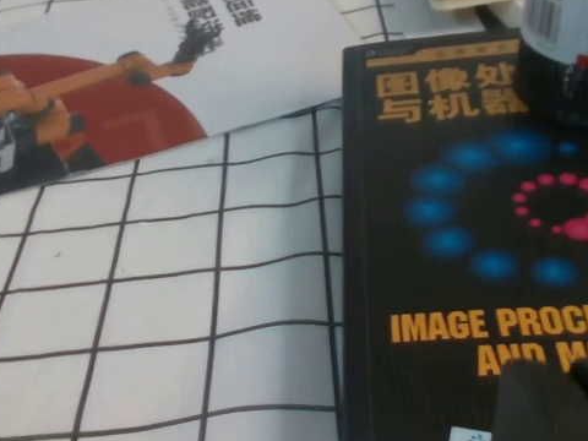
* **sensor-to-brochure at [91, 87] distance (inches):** 18.6
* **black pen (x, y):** No black pen visible.
